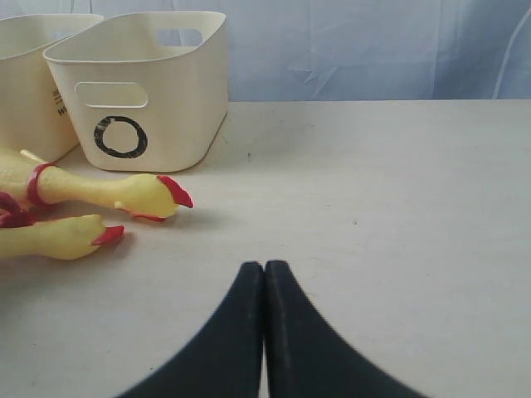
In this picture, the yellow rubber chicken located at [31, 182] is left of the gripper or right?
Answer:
It's left for the yellow rubber chicken located at [31, 182].
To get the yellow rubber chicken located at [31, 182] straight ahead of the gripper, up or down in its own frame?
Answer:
In gripper coordinates, pointing straight at the yellow rubber chicken located at [31, 182] requires the gripper to move down.
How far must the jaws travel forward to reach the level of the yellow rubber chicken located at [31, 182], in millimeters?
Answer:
288 millimeters or so.
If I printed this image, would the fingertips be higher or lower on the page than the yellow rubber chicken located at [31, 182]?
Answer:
In the image, the fingertips appear lower than the yellow rubber chicken located at [31, 182].
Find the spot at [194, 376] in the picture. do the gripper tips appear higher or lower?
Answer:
In the picture, the gripper tips appear higher than the spot at [194, 376].
